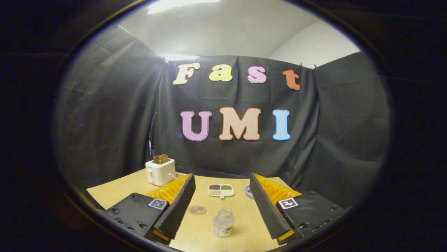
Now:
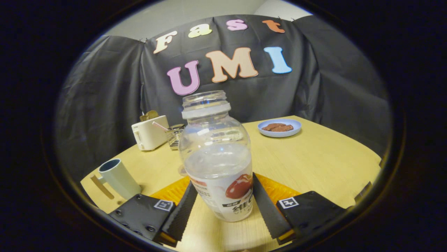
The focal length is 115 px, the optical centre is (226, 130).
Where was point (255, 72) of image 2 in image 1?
[257, 136]
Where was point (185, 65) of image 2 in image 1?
[199, 113]
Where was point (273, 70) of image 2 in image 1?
[274, 136]
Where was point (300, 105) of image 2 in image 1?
[287, 168]
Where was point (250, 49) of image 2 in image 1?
[260, 111]
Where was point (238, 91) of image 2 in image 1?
[238, 150]
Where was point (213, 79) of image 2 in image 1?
[220, 137]
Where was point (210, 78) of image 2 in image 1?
[218, 134]
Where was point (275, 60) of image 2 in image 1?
[279, 125]
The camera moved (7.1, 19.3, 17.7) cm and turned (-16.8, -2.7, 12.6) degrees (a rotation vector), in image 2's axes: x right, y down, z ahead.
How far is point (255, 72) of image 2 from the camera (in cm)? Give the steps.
Match in image 1: (257, 136)
Lens distortion: too large to triangulate
Depth ≈ 68.1 cm
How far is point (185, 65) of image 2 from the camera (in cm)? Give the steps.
Match in image 1: (199, 113)
Lens distortion: too large to triangulate
Depth ≈ 74.4 cm
